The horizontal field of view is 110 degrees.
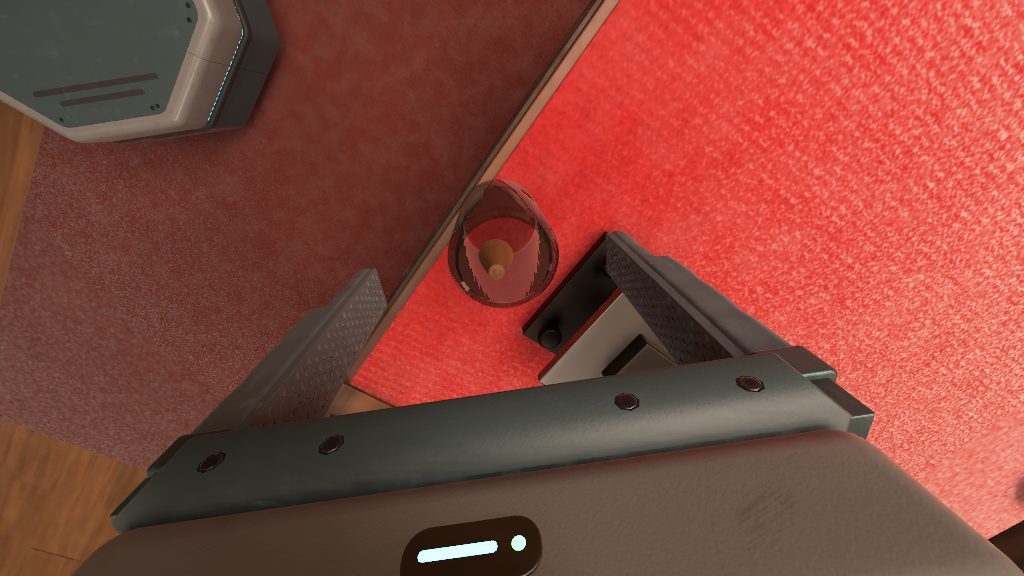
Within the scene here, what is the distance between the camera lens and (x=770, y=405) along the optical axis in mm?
65

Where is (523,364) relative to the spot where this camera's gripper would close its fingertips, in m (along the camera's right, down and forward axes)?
(0.024, 0.102, 0.229)

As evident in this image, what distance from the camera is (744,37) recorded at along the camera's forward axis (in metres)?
0.31

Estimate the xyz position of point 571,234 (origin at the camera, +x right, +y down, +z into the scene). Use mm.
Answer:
(61, -55, 373)

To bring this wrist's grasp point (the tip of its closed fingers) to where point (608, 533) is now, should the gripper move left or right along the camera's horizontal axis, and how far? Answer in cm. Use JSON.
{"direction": "right", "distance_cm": 2.3}

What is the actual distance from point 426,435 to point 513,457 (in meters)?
0.02

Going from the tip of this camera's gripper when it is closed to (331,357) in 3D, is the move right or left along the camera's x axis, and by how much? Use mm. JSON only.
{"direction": "left", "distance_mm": 60}

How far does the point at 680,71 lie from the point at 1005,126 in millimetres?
335

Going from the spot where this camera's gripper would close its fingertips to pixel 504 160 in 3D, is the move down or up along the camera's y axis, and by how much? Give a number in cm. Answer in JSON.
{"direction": "up", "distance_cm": 11.0}

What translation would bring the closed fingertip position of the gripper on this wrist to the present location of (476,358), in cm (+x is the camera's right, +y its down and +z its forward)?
(-3.1, 9.3, 22.2)

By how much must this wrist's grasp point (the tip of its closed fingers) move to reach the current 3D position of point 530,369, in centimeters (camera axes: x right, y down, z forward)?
(3.3, 10.9, 23.3)

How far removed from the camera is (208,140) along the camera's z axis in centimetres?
99.5

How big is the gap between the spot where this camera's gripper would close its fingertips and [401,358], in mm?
263

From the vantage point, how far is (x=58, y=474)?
148.0 cm

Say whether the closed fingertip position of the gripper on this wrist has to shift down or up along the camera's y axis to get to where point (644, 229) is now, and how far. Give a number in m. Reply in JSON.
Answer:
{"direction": "up", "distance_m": 0.050}

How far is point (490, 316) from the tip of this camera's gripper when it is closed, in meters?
0.20

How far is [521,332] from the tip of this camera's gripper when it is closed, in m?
0.22

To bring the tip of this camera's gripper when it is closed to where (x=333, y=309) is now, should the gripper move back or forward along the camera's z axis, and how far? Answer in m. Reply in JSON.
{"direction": "back", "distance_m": 0.050}

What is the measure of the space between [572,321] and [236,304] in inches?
49.66

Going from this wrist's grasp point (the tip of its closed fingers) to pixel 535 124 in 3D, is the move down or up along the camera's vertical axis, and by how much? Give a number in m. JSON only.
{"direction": "up", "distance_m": 0.137}
